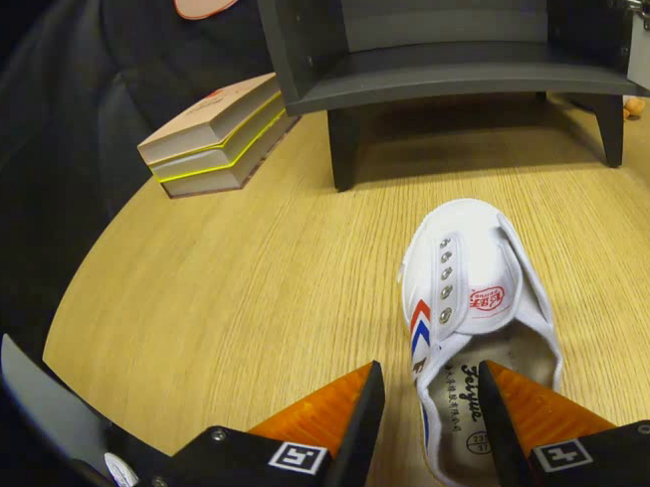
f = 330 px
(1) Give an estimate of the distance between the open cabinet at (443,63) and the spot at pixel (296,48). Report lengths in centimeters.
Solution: 15.4 centimeters.
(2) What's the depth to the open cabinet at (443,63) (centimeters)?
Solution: 27.7 centimeters.
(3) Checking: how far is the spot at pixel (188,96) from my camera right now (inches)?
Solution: 32.0 inches.
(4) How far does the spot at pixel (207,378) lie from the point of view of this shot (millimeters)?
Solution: 226 millimeters.
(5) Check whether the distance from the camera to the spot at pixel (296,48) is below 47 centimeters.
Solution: Yes.
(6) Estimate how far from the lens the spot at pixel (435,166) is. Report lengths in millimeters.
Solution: 323 millimeters.
